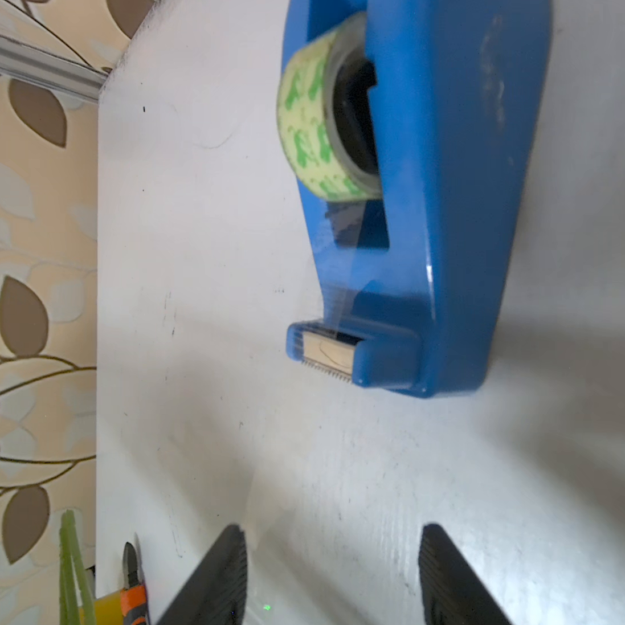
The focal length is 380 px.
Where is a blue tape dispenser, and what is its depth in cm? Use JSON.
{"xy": [413, 84], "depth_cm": 8.1}
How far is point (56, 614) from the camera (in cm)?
66.1
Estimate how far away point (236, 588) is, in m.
0.086
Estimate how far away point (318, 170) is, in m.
0.094
